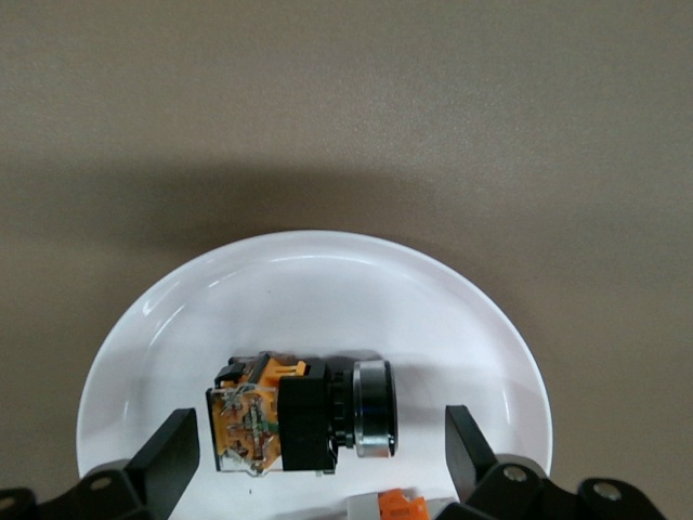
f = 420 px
Question: tool tip to the plate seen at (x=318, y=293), in tool frame
(Unit: cm)
Answer: 0.1 centimetres left / 4.7 centimetres up / 0.6 centimetres forward

